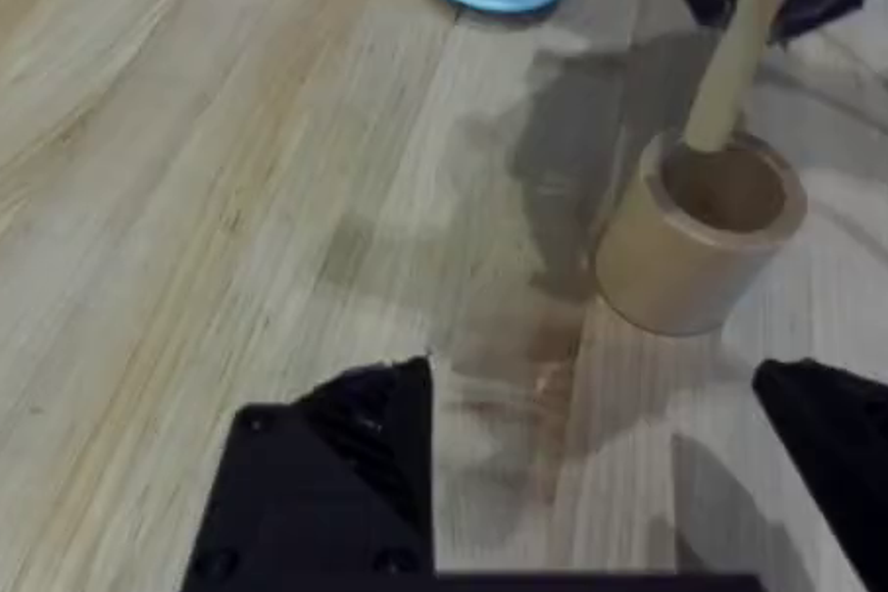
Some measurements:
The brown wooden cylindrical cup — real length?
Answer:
3.1 in
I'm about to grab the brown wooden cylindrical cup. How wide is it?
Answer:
2.1 in
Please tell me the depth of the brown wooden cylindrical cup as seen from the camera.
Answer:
9.5 in
